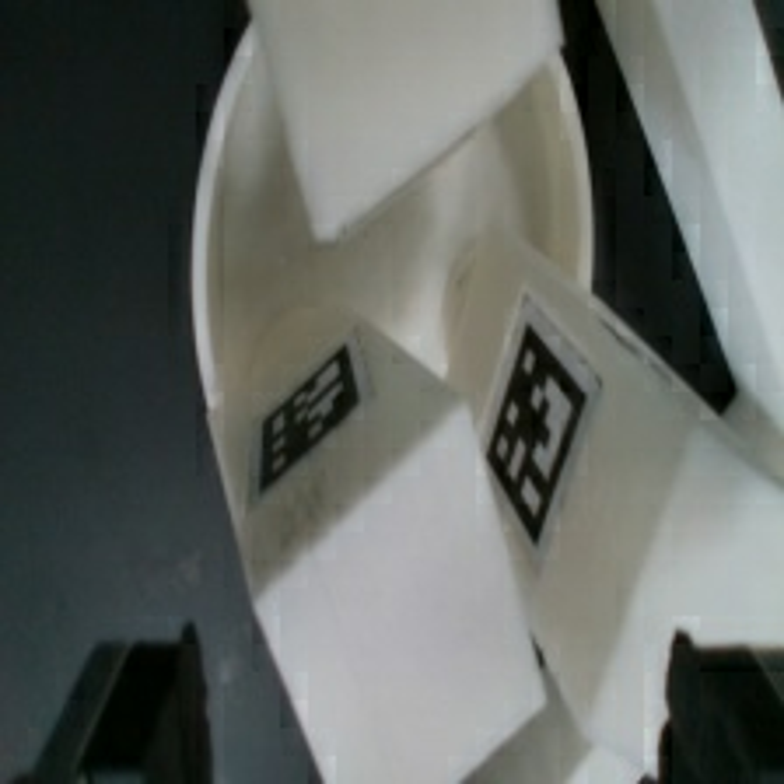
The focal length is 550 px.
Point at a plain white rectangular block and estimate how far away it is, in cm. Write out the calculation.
Location: (386, 593)
Endpoints: (251, 580), (498, 514)
Apparent size = √((498 - 251)² + (580 - 514)²) = 256 px
True size ≈ 3.6 cm
Distance from the camera = focal length × true size / apparent size = 550 × 3.6 / 256 = 7.7 cm
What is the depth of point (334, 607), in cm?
8.1
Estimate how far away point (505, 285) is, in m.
0.127
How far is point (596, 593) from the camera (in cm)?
9.5
